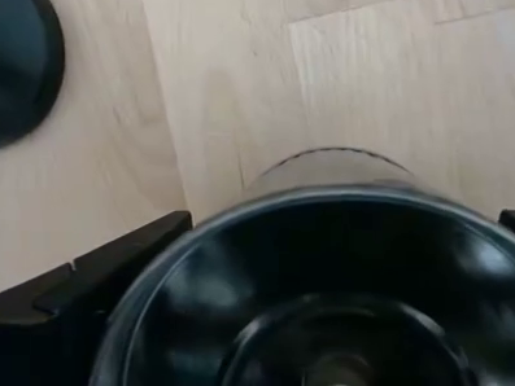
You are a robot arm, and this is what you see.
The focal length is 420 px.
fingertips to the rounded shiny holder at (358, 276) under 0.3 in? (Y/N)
N
